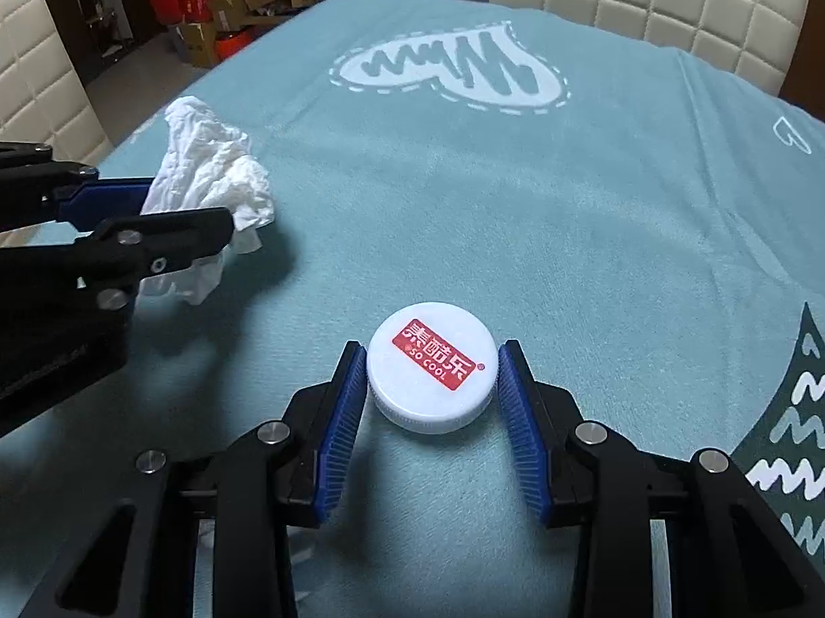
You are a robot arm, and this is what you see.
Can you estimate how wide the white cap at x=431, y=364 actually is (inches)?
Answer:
Around 1.4 inches.
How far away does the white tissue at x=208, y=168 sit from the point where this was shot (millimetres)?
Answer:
Around 134 millimetres.
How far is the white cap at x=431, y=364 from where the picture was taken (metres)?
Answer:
Around 0.113 metres.
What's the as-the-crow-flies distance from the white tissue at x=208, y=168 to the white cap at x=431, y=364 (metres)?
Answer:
Around 0.104 metres.
